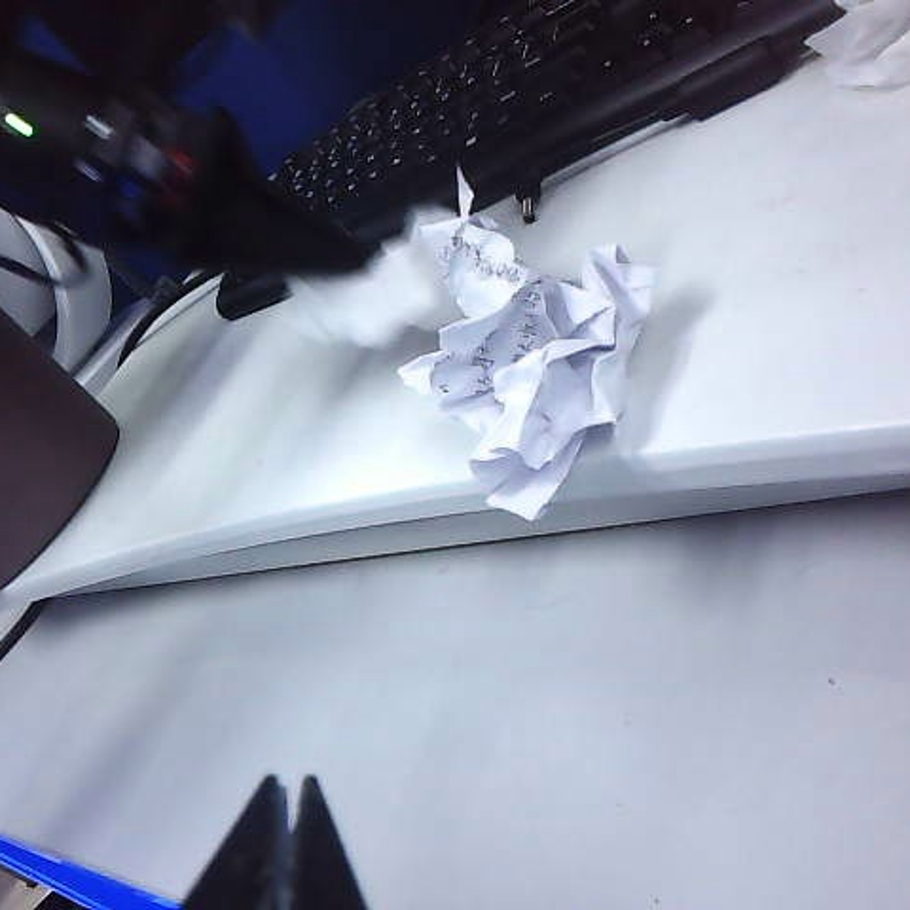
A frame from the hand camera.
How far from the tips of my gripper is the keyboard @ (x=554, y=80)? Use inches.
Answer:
15.4 inches
